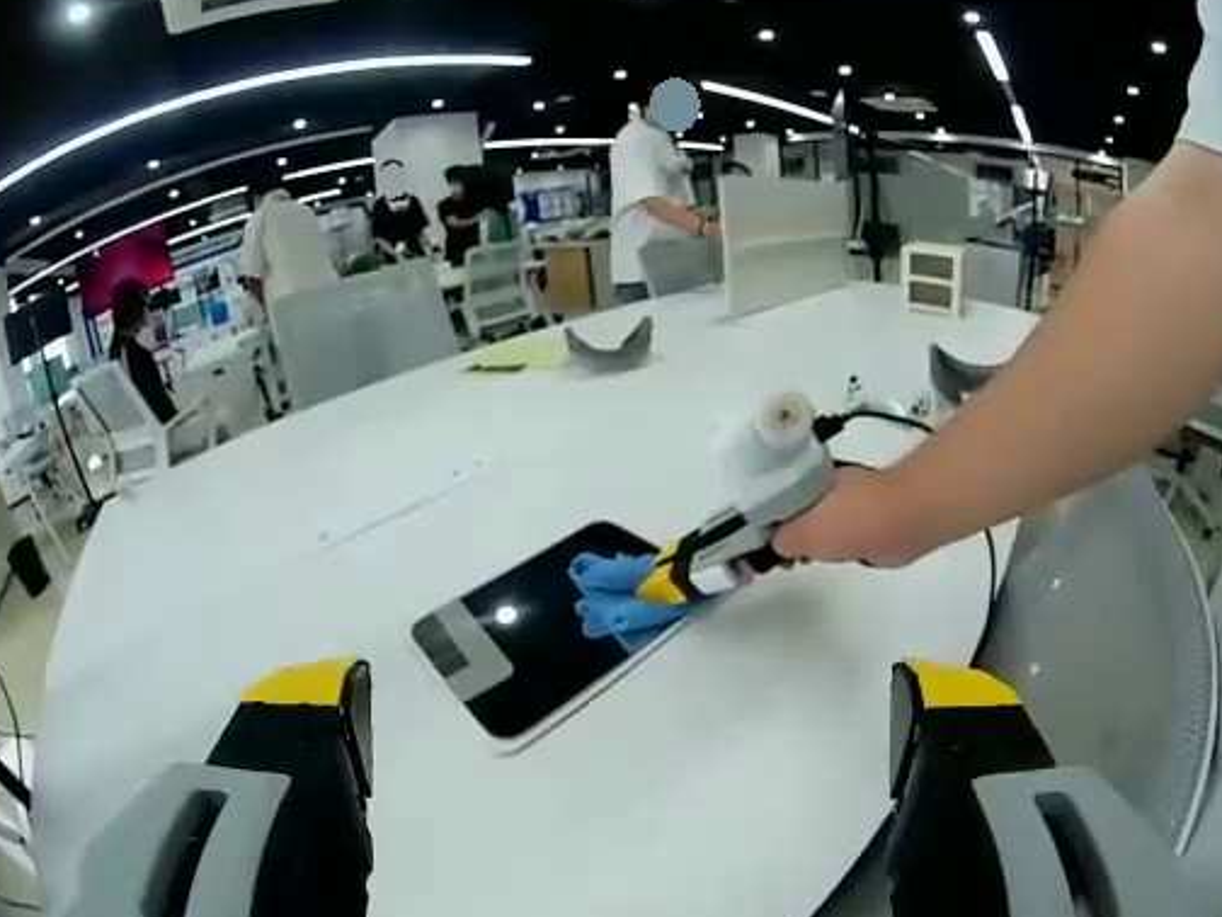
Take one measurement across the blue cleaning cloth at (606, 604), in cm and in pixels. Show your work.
Actual size ≈ 6.9 cm
Opposite edges: (582, 622), (649, 574)
Apparent size = √((649 − 582)² + (622 − 574)²) = 82 px
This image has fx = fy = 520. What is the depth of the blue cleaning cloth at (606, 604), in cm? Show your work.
Distance from the camera = focal length × actual size ÷ apparent size = 520 × 6.9 ÷ 82 = 43.8 cm
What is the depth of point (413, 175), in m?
5.084
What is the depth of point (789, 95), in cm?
493.2
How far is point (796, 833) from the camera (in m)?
0.225
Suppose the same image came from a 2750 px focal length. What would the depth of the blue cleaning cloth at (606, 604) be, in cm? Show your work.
Distance from the camera = focal length × actual size ÷ apparent size = 2750 × 6.9 ÷ 82 = 231.4 cm
